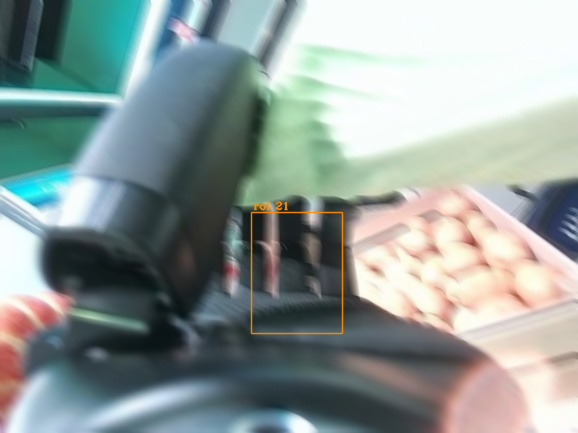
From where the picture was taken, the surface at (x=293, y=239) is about 14.4cm away.
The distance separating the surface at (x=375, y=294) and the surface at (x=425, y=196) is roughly 28.8cm.
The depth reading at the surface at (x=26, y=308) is 36.6cm.
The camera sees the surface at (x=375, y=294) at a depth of 58.5cm.
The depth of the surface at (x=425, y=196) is 67.6cm.
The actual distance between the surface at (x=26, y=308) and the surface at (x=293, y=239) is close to 41.0cm.
